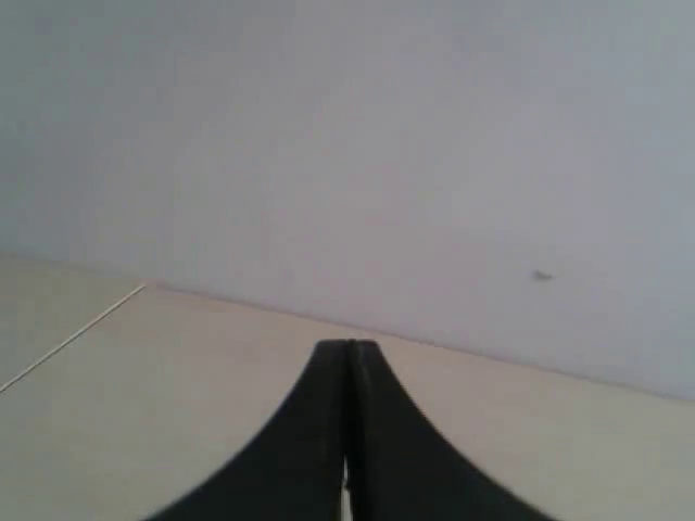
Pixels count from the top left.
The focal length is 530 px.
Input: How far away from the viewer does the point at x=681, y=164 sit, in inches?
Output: Around 22.1 inches
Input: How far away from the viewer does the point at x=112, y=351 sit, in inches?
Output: Around 23.0 inches
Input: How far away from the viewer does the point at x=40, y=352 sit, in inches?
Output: Around 22.1 inches
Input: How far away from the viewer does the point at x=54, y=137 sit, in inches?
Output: Around 26.8 inches
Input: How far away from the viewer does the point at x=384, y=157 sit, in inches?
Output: Around 24.0 inches
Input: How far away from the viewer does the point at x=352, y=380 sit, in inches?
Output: Around 3.8 inches
